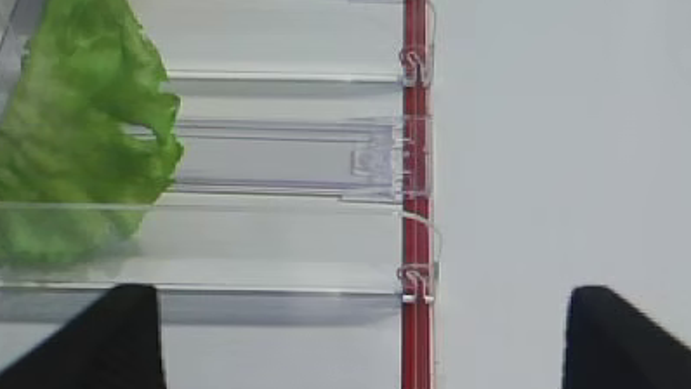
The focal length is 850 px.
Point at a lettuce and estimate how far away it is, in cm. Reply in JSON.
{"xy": [78, 134], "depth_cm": 29.1}
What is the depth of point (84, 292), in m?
0.312
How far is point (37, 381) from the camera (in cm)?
8.9
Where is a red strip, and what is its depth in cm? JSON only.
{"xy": [415, 110], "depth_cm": 36.6}
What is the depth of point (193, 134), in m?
0.357
